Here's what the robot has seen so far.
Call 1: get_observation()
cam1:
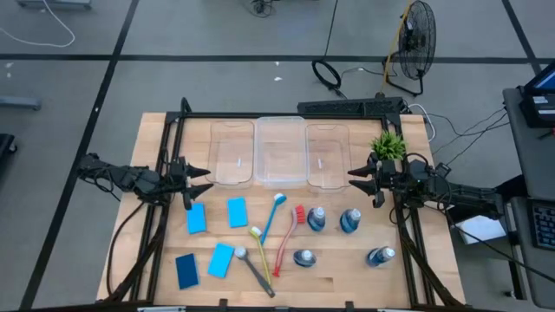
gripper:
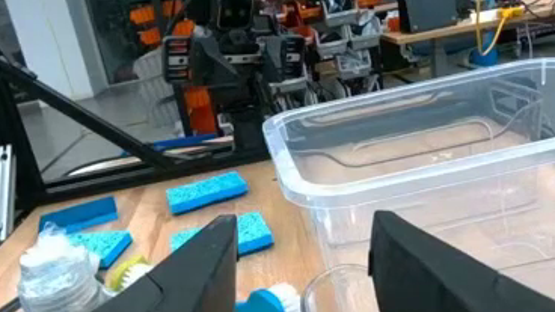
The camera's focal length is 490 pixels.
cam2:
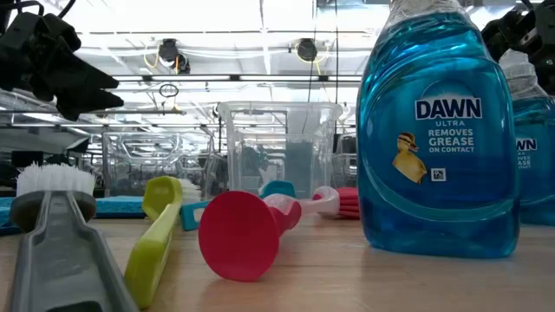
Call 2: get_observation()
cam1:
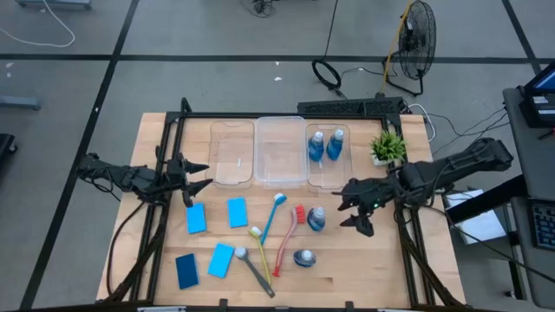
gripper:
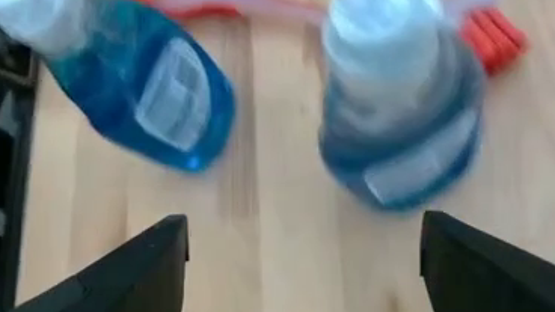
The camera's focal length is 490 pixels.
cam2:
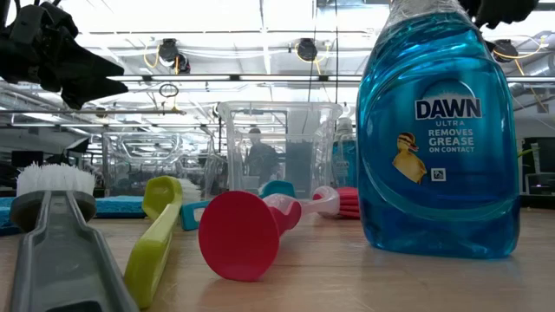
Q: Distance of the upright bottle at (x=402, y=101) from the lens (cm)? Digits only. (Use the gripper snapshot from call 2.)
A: 15
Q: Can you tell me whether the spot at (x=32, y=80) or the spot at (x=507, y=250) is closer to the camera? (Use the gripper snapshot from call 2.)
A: spot at (x=507, y=250)
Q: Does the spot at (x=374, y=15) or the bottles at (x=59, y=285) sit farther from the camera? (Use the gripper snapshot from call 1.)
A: spot at (x=374, y=15)
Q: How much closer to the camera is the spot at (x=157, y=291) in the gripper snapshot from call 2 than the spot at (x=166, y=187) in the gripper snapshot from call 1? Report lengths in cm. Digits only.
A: 66
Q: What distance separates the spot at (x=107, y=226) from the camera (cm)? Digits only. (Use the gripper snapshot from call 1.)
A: 64
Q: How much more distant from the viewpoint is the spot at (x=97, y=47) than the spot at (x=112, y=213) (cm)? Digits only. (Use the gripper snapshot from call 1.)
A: 440
